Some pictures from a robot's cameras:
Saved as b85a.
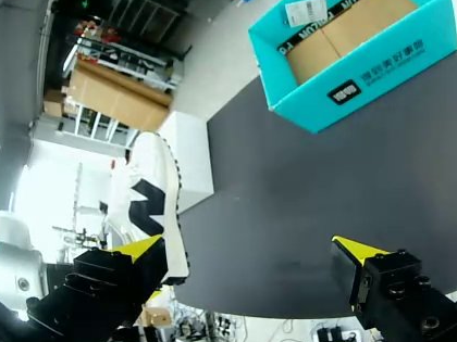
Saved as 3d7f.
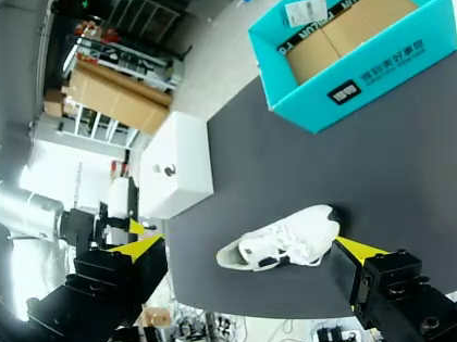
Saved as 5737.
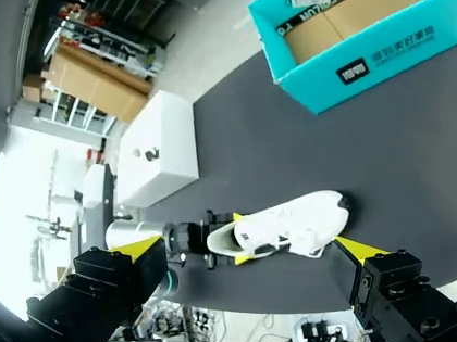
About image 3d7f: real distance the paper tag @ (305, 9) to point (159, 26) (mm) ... 4625
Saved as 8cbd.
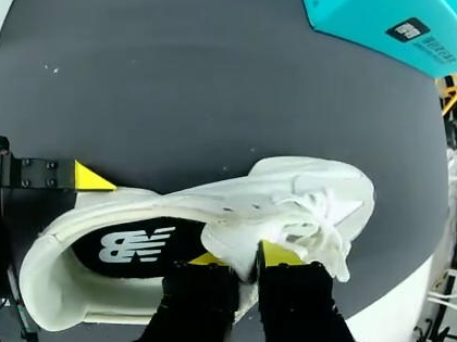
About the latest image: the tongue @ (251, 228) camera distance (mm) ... 114
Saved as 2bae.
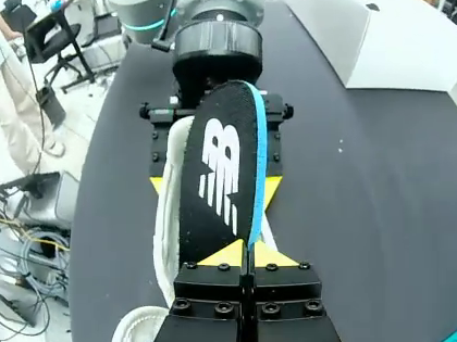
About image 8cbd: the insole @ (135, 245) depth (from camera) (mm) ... 150
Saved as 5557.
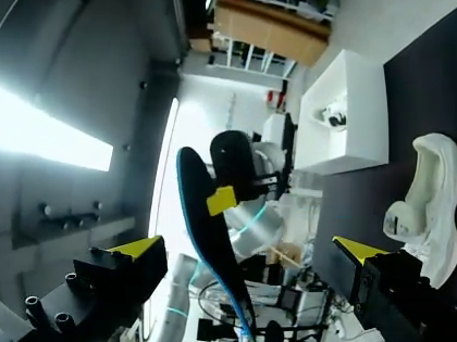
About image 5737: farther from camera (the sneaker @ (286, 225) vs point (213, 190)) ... point (213, 190)
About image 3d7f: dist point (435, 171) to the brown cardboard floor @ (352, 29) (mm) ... 386
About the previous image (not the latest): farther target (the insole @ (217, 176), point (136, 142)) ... point (136, 142)
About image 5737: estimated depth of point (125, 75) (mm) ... 3106
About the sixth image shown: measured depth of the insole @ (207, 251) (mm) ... 225
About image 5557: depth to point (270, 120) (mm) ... 1857
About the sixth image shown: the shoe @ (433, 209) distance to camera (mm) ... 230
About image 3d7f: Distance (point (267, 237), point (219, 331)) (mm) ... 1826
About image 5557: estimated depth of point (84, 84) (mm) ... 2695
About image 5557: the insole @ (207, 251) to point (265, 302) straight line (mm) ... 2301
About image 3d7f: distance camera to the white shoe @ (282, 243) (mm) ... 427
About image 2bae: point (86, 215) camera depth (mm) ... 250
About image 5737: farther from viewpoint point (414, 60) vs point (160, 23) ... point (160, 23)
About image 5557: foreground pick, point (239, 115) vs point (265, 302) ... point (265, 302)
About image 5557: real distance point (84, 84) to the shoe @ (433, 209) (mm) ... 3676
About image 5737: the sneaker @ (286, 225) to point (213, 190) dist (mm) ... 312
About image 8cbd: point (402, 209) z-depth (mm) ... 285
